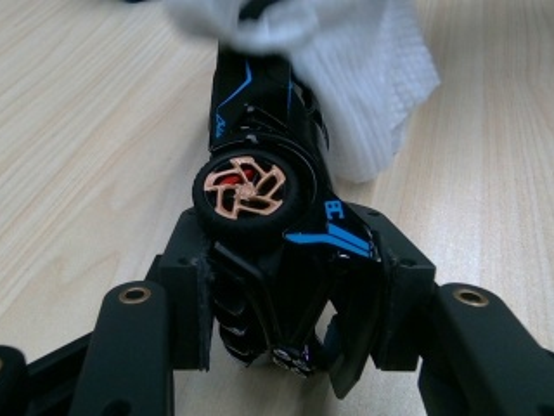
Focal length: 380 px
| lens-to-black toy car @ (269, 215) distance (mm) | 79 |
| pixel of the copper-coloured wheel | (248, 184) |
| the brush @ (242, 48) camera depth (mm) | not in this picture |
